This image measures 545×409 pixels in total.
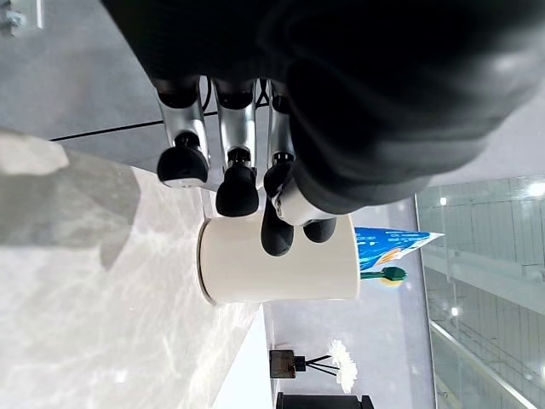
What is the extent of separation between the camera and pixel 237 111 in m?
0.144

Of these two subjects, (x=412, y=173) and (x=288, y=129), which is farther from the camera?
(x=288, y=129)

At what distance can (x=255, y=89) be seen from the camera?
146mm

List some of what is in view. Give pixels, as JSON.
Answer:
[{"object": "brush", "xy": [387, 274]}]

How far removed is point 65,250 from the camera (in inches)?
4.16

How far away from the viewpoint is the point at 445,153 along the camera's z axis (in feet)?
0.201

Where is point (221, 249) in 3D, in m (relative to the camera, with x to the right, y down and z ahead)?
(-0.050, 0.025, 0.233)

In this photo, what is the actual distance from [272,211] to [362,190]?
2.52 inches

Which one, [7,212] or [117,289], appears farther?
[117,289]

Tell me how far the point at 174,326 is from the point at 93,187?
99 mm

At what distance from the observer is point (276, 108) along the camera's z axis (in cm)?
12.9

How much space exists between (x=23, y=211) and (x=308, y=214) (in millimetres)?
103

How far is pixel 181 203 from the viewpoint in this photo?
216 mm

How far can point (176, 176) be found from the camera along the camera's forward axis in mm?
135

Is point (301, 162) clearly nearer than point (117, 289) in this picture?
Yes

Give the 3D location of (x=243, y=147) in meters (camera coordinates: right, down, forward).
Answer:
(-0.021, -0.044, 0.161)

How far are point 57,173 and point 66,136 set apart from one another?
2.096ft

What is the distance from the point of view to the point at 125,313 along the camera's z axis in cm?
13.1
